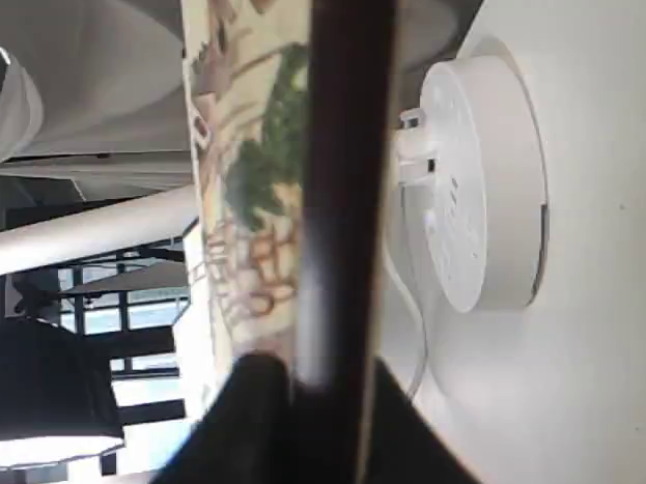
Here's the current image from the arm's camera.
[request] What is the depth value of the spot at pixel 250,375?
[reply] Looking through the camera, the spot at pixel 250,375 is about 0.108 meters away.
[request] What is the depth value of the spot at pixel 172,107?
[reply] Looking through the camera, the spot at pixel 172,107 is about 2.322 meters away.
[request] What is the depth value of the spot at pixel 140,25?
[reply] Looking through the camera, the spot at pixel 140,25 is about 2.021 meters away.
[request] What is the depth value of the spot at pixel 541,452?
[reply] Looking through the camera, the spot at pixel 541,452 is about 0.525 meters away.
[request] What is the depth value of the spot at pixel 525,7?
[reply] Looking through the camera, the spot at pixel 525,7 is about 0.462 meters away.
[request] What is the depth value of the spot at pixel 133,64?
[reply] Looking through the camera, the spot at pixel 133,64 is about 2.148 meters away.
